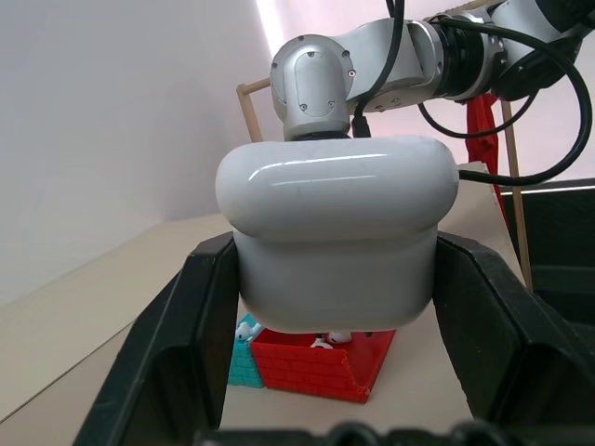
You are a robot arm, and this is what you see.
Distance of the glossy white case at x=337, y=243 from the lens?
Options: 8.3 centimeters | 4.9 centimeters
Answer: 8.3 centimeters
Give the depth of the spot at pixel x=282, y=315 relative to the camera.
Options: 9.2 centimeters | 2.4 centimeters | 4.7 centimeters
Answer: 9.2 centimeters
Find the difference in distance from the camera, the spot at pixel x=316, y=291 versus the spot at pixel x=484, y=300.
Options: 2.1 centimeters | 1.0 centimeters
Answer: 2.1 centimeters
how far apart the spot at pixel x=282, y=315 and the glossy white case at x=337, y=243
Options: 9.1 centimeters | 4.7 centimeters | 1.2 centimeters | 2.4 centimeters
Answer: 2.4 centimeters
